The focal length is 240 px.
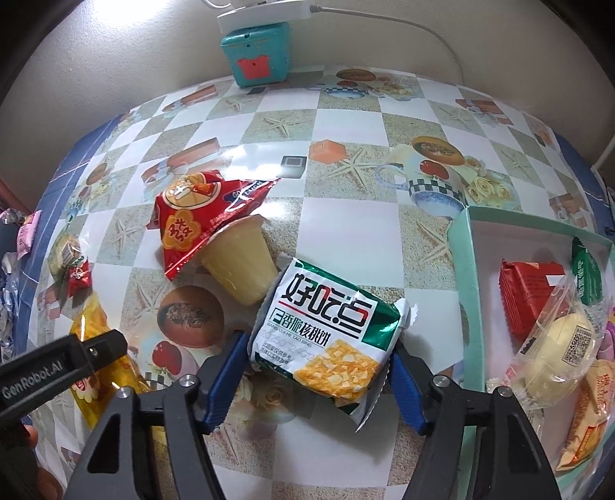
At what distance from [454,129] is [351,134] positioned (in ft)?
0.405

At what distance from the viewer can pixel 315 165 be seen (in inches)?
6.70

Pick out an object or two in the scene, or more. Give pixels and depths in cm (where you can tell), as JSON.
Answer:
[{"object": "mint-green box", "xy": [473, 292], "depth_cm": 10.1}, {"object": "red snack bag", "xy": [192, 215], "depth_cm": 10.6}, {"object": "teal box", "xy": [258, 53]}, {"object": "pale jelly cup", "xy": [238, 265], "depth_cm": 11.3}, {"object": "green-and-white biscuit packet", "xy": [327, 326], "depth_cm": 10.2}]

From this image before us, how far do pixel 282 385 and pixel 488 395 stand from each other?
0.101 m

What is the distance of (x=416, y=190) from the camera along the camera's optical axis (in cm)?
15.7

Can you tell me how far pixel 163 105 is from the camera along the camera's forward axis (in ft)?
0.847

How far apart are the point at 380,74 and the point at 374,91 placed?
0.198ft

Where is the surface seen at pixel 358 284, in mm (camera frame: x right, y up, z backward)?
(27, -7, -135)

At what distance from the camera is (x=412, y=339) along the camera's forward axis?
4.76 inches

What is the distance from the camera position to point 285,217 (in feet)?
0.507

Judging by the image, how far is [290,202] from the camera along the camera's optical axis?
159 mm

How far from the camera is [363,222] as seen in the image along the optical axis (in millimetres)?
150

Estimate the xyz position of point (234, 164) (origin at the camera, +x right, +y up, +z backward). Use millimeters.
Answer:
(-65, 90, -178)

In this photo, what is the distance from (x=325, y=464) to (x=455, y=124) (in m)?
0.325

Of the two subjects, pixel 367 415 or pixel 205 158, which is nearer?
pixel 367 415

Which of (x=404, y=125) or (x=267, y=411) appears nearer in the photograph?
(x=267, y=411)

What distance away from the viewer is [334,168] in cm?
16.8

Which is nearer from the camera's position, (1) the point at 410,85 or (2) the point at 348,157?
(2) the point at 348,157
